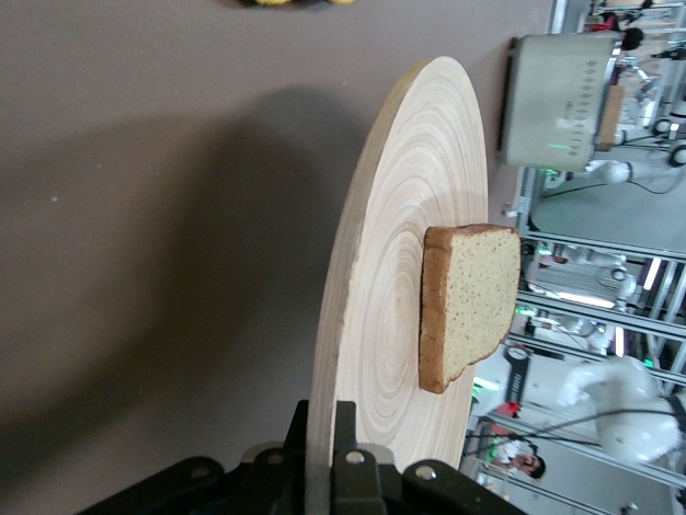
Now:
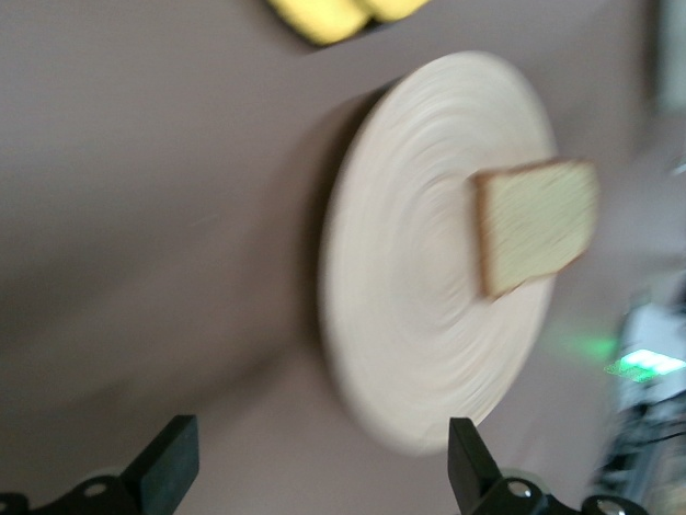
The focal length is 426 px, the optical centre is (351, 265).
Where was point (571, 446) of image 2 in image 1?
hidden
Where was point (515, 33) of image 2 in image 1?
[422, 61]
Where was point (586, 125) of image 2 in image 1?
hidden
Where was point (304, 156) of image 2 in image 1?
[209, 139]
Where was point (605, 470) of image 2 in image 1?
hidden
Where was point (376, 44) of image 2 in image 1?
[306, 25]
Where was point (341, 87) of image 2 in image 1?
[264, 63]
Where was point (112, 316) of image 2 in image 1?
out of view
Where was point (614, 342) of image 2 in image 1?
hidden
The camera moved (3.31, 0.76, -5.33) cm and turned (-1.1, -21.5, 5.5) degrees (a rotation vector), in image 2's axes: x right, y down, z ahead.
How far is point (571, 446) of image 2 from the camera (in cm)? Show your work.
Match in image 1: hidden, so can't triangulate
Estimated depth ≈ 66.9 cm
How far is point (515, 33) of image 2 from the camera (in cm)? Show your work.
Match in image 1: (422, 61)
Lens distortion: small
With the camera's turn undone = (422, 61) rotated by (1.1, 21.5, -5.5) degrees = (583, 6)
Parallax in x = 583 − 515 = 68 px
Pixels from centre = 583 − 351 = 232 px
Depth = (focal length × move right − pixels from centre × move ahead) / parallax = (426 × 3.31 − 232 × (-5.33)) / 68 = (1410.06 − (-1236.56)) / 68 = 2646.62 / 68 = 38.9 cm
